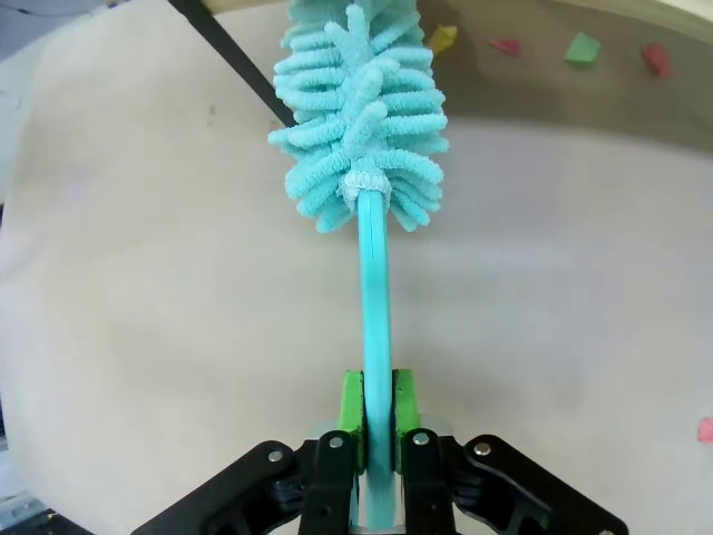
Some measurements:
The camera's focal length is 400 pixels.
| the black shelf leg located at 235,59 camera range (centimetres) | 16.4 |
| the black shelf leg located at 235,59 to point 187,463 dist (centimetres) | 29.6 |
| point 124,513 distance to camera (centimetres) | 30.2 |
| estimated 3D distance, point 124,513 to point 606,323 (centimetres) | 45.3 |
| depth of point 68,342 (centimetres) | 31.8 |
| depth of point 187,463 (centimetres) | 28.8 |
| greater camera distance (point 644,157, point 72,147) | point 72,147 |
